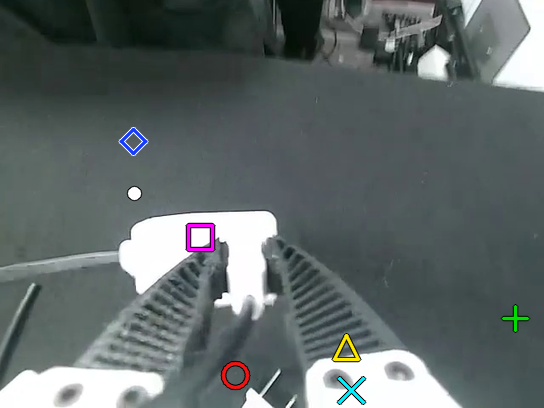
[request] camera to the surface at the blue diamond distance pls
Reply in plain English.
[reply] The camera is 10.1 inches from the surface at the blue diamond.
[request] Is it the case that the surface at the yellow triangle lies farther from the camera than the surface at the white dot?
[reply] No
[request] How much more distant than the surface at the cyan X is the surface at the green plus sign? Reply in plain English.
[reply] 5.0 inches.
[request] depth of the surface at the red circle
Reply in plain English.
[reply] The camera is 7.4 inches from the surface at the red circle.
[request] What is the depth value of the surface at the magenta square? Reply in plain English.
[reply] Estimated at 5.5 inches.
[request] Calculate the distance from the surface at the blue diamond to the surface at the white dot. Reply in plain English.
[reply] Straight line: 1.6 inches.
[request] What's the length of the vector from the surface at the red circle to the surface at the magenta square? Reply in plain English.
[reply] It comes to 3.4 inches.
